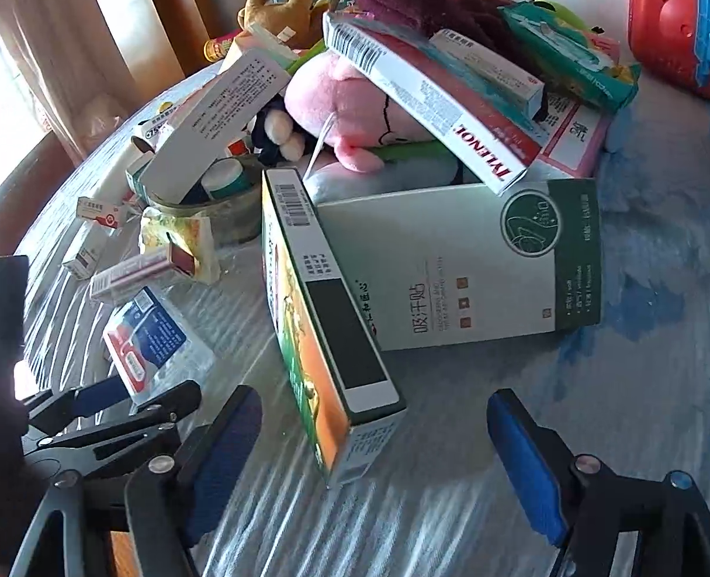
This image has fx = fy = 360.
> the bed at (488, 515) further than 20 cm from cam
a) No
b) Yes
a) No
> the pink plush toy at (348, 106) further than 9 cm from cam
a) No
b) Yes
b) Yes
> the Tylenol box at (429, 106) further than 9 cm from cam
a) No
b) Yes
b) Yes
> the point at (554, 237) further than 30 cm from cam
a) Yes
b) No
b) No
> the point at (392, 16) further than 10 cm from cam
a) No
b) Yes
b) Yes
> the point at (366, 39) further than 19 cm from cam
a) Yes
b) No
b) No
